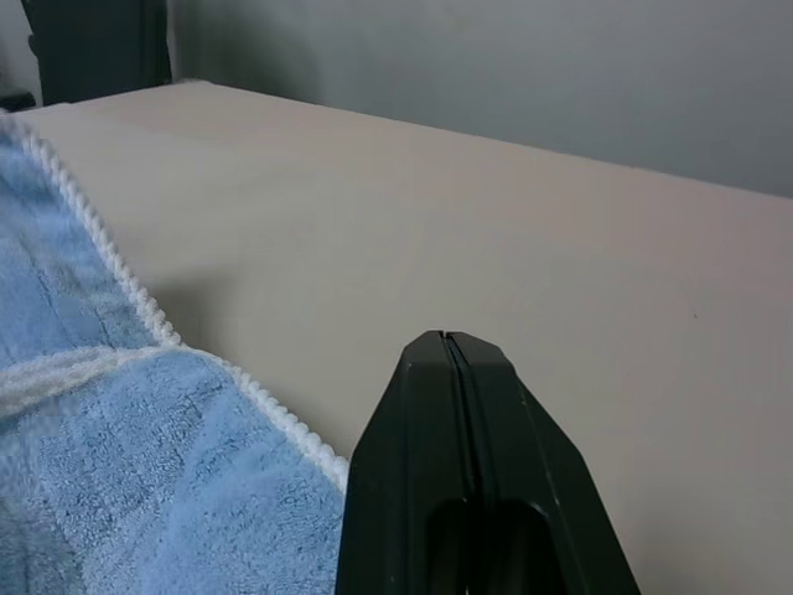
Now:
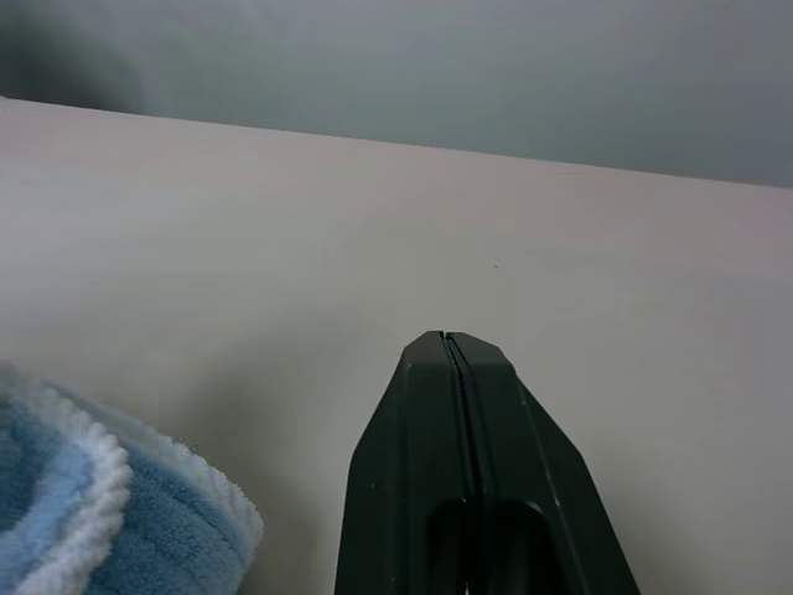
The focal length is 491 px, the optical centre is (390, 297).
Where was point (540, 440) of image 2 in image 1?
on the gripper
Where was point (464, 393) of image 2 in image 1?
on the gripper
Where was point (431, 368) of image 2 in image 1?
on the gripper
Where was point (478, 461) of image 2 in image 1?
on the gripper
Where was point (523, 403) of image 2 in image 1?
on the gripper
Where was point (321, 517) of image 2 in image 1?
hidden
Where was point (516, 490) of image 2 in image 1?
on the gripper
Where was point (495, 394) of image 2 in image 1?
on the gripper
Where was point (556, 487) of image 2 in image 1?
on the gripper
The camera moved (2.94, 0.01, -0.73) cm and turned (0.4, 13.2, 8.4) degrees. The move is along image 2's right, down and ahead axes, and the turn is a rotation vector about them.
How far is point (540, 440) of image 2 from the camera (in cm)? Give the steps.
Same point in image 1: it moves with the camera, so can't triangulate
Estimated depth ≈ 6.6 cm
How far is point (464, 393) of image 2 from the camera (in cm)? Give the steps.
Same point in image 1: it moves with the camera, so can't triangulate
Estimated depth ≈ 7.1 cm
